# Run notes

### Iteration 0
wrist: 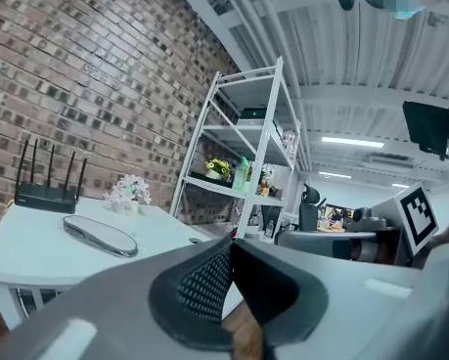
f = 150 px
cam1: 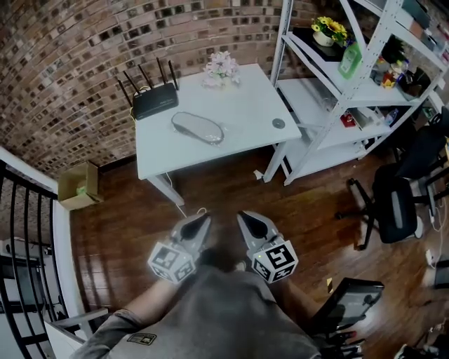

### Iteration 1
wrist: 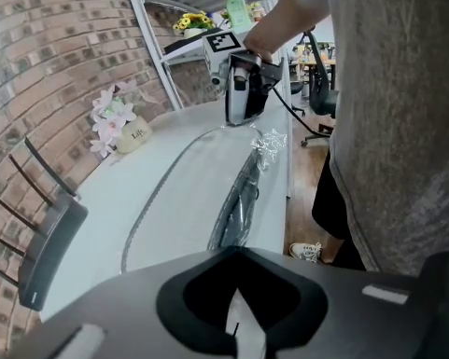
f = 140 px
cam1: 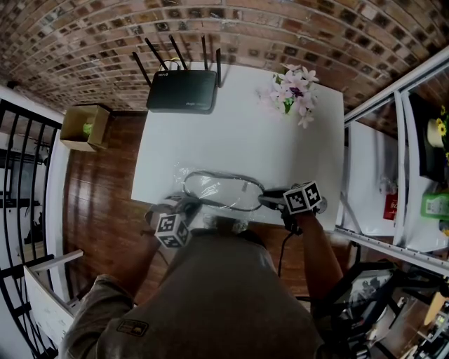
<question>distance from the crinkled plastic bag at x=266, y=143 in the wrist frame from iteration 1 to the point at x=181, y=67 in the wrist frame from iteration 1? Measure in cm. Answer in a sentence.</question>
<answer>The distance from the crinkled plastic bag at x=266, y=143 in the wrist frame from iteration 1 to the point at x=181, y=67 in the wrist frame from iteration 1 is 93cm.</answer>
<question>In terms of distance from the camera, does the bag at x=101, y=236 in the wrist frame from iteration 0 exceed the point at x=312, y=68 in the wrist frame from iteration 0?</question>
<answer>no</answer>
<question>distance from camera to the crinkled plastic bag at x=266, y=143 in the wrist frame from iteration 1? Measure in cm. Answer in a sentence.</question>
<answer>From the lens, the crinkled plastic bag at x=266, y=143 in the wrist frame from iteration 1 is about 21cm away.</answer>
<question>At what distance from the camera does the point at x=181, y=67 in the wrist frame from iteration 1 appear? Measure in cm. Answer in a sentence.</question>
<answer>The estimated depth of the point at x=181, y=67 in the wrist frame from iteration 1 from the camera is 75cm.</answer>
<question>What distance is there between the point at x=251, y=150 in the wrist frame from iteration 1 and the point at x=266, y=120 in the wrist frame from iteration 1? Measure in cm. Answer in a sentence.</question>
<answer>The point at x=266, y=120 in the wrist frame from iteration 1 lies at a distance from the point at x=251, y=150 in the wrist frame from iteration 1 of about 12cm.</answer>
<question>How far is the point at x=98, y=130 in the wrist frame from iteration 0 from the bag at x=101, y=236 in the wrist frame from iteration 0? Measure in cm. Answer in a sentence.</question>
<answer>The distance of the point at x=98, y=130 in the wrist frame from iteration 0 from the bag at x=101, y=236 in the wrist frame from iteration 0 is about 56cm.</answer>
